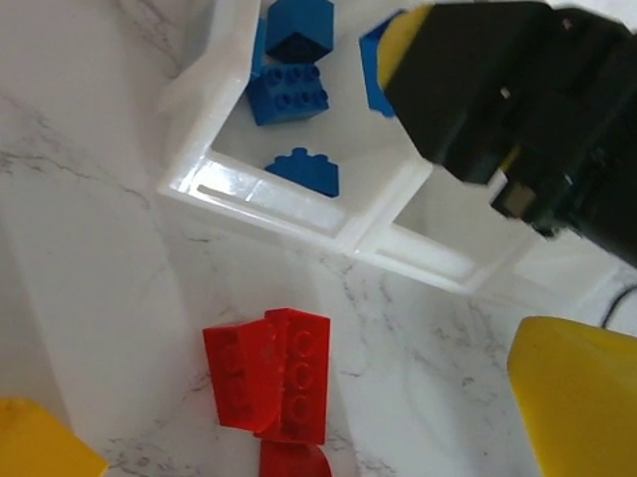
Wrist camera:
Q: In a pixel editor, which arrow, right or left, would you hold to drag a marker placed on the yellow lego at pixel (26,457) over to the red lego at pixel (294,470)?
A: right
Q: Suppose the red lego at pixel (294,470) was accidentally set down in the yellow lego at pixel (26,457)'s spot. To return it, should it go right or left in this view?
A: right
